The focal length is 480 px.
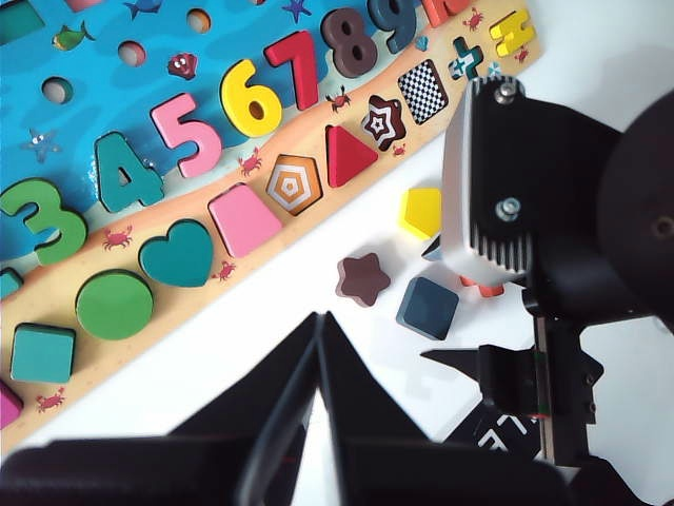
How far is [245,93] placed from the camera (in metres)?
0.215

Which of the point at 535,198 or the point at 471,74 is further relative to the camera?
the point at 471,74

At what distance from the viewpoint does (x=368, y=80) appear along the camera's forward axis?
253mm

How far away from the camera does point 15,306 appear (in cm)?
18.5

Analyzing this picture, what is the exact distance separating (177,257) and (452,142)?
12.6 centimetres

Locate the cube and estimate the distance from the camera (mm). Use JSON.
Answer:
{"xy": [427, 307], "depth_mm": 264}

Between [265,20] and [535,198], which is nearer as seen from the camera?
[535,198]

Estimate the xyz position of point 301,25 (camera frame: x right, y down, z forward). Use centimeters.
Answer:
(-2.1, -11.0, 23.1)

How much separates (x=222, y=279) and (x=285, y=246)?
0.035 metres

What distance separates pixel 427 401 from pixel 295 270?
113mm

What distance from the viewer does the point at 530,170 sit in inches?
5.34

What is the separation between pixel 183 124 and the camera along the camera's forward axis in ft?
0.666

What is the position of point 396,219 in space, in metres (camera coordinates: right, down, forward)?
(0.028, -0.019, 0.267)

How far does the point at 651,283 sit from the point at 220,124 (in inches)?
6.95

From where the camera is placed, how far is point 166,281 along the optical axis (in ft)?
0.678

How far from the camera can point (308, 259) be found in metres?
0.245

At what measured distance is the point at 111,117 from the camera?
7.62 inches

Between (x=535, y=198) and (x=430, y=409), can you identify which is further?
(x=430, y=409)
